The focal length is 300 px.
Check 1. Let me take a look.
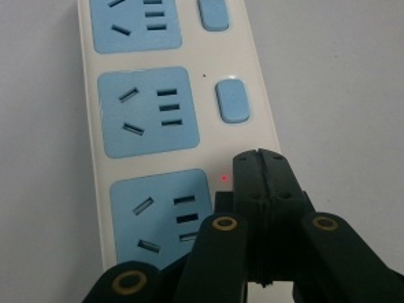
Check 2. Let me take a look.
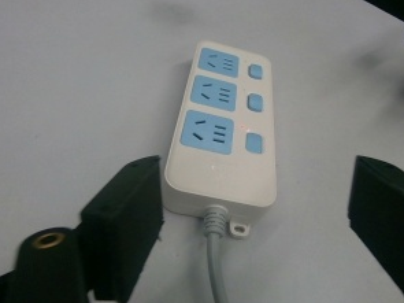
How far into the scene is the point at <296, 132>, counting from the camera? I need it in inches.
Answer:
10.5 inches.
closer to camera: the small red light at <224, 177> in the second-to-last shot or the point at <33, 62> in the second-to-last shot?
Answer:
The small red light at <224, 177> in the second-to-last shot.
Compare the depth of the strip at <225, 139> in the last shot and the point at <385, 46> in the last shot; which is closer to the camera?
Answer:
The strip at <225, 139> in the last shot.
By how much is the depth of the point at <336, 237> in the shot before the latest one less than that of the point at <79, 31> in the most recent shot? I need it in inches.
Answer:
9.3 inches.
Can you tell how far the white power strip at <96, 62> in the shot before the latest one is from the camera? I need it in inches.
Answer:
4.8 inches.
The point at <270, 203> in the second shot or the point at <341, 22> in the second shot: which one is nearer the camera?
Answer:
The point at <270, 203> in the second shot.
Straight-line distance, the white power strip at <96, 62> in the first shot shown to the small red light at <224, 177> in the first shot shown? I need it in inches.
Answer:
2.7 inches.
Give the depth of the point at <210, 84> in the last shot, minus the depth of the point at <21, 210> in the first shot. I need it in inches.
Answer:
4.2 inches.
